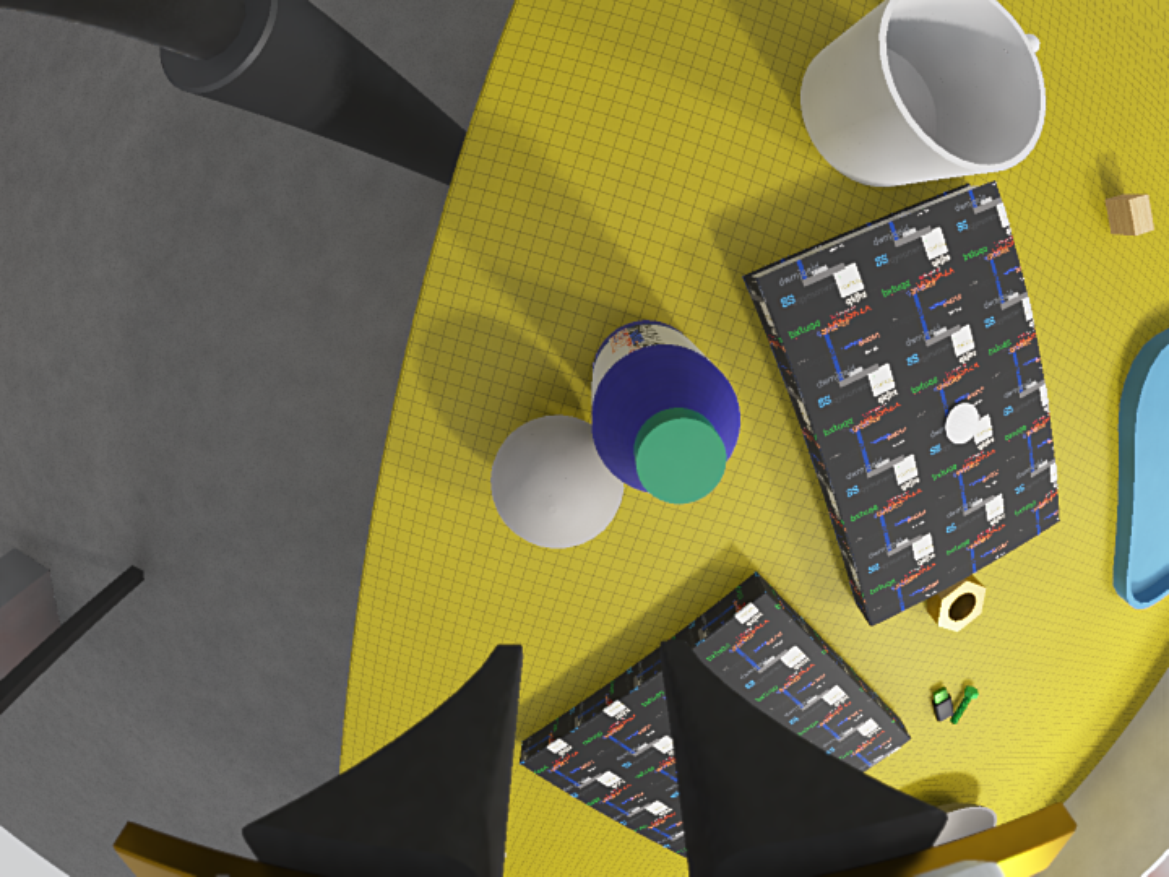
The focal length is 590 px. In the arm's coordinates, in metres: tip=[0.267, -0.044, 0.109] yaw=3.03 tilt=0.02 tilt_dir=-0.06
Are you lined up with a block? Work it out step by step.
Block: pixel (1129, 215)
Where the gripper would land: (593, 438)
Offset right in the image ≈ 0.363 m
Offset up in the image ≈ 0.129 m
Image right, in the arm's axes = (cos(yaw), sin(yaw)) = (cos(3.03), sin(3.03)) = (-0.994, 0.111)
Image up, in the arm's axes = (-sin(yaw), cos(yaw)) = (-0.111, -0.994)
Move = offset right × image right + offset up × image up = 0.363 × (-0.994, 0.111) + 0.129 × (-0.111, -0.994) = (-0.375, -0.088) m
Goal = tip + move = (0.267, -0.044) + (-0.375, -0.088) = (-0.108, -0.132) m
Distance to move = √((-0.375)² + (-0.088)²) = 0.385 m
Lined up (within 0.02 m)? 0.385 ≥ 0.02, so no
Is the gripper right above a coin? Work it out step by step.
Coin: pixel (961, 423)
Where the gripper would land: (593, 438)
Offset right in the image ≈ 0.215 m
Offset up in the image ≈ -0.015 m (measured in the arm's xy plane; from this camera angle, the point appears above the landing spot)
Image right, in the arm's axes = (cos(yaw), sin(yaw)) = (cos(3.03), sin(3.03)) = (-0.994, 0.111)
Image up, in the arm's axes = (-sin(yaw), cos(yaw)) = (-0.111, -0.994)
Move = offset right × image right + offset up × image up = 0.215 × (-0.994, 0.111) + (-0.015) × (-0.111, -0.994) = (-0.212, 0.039) m
Goal = tip + move = (0.267, -0.044) + (-0.212, 0.039) = (0.055, -0.005) m
Distance to move = √((-0.212)² + 0.039²) = 0.216 m
Lined up (within 0.02 m)? 0.216 ≥ 0.02, so no
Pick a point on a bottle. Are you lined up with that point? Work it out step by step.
Bottle: pixel (661, 408)
Where the gripper would land: (593, 438)
Offset right in the image ≈ 0.024 m
Offset up in the image ≈ 0.019 m
Image right, in the arm's axes = (cos(yaw), sin(yaw)) = (cos(3.03), sin(3.03)) = (-0.994, 0.111)
Image up, in the arm's axes = (-sin(yaw), cos(yaw)) = (-0.111, -0.994)
Move = offset right × image right + offset up × image up = 0.024 × (-0.994, 0.111) + 0.019 × (-0.111, -0.994) = (-0.026, -0.016) m
Goal = tip + move = (0.267, -0.044) + (-0.026, -0.016) = (0.241, -0.060) m
Distance to move = √((-0.026)² + (-0.016)²) = 0.031 m
Lined up (within 0.02 m)? 0.031 ≥ 0.02, so no
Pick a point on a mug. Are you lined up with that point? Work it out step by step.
Mug: pixel (940, 83)
Where the gripper would land: (593, 438)
Offset right in the image ≈ 0.198 m
Offset up in the image ≈ 0.181 m
Image right, in the arm's axes = (cos(yaw), sin(yaw)) = (cos(3.03), sin(3.03)) = (-0.994, 0.111)
Image up, in the arm's axes = (-sin(yaw), cos(yaw)) = (-0.111, -0.994)
Move = offset right × image right + offset up × image up = 0.198 × (-0.994, 0.111) + 0.181 × (-0.111, -0.994) = (-0.217, -0.158) m
Goal = tip + move = (0.267, -0.044) + (-0.217, -0.158) = (0.050, -0.202) m
Distance to move = √((-0.217)² + (-0.158)²) = 0.268 m
Lined up (within 0.02 m)? 0.268 ≥ 0.02, so no
